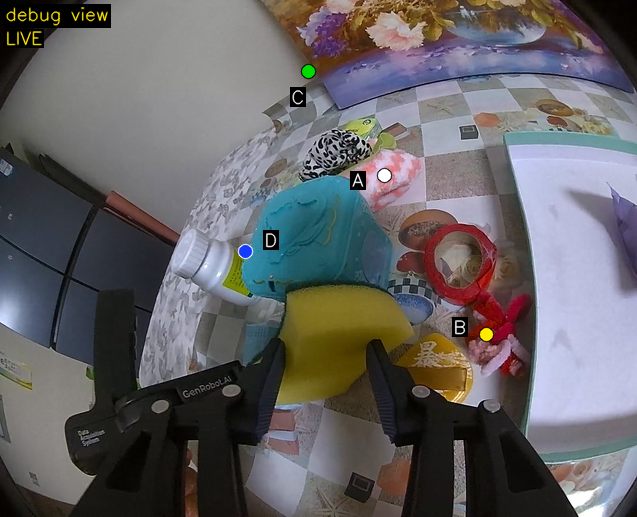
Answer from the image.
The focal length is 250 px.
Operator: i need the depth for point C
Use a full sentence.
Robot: Point C lies at roughly 37.3 cm from the camera.
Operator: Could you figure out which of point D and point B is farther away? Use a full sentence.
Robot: Measured from the camera, the farther of point D and point B is point D.
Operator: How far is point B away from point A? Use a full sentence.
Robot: The estimated distance from point A to point B is 13.3 cm.
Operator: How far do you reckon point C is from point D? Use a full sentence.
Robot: Point C and point D sit about 40.5 cm from each other.
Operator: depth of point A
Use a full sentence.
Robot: Looking through the camera, point A is about 17.0 cm away.
